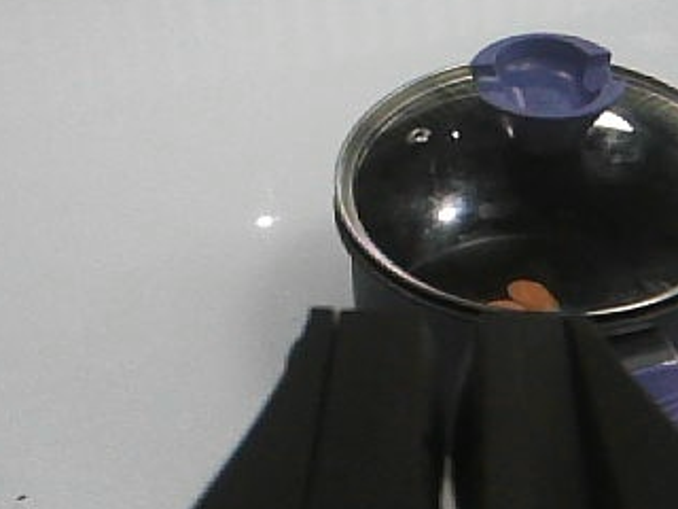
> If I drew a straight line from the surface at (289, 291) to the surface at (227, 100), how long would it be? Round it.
21 centimetres
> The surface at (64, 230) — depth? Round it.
59 centimetres
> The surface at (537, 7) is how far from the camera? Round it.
77 centimetres
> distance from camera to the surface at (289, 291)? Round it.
53 centimetres
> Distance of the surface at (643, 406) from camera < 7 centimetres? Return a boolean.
false
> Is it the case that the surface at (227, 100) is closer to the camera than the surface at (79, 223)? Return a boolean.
false
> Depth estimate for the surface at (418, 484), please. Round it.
9 centimetres
